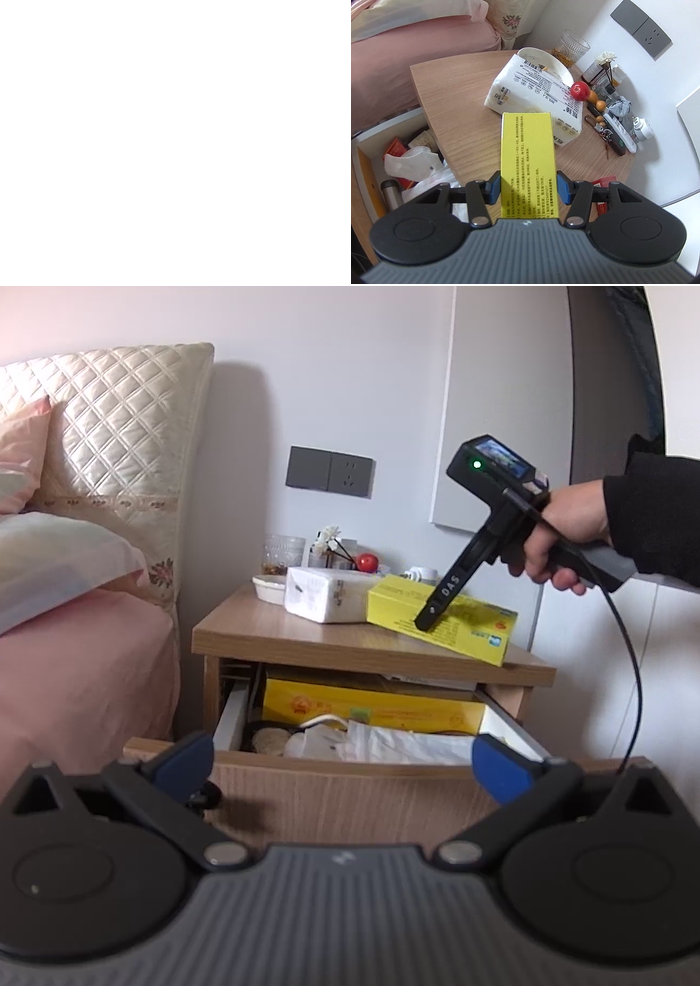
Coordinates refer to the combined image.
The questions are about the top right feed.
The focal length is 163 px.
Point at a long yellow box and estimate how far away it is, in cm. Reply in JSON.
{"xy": [528, 157], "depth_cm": 12.7}
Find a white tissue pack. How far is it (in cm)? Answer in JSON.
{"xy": [532, 96], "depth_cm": 20.2}
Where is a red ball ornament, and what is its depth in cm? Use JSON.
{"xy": [579, 90], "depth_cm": 22.5}
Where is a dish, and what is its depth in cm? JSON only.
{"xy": [545, 59], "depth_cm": 35.7}
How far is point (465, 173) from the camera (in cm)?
17.6
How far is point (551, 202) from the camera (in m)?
0.116
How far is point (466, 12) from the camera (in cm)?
29.2
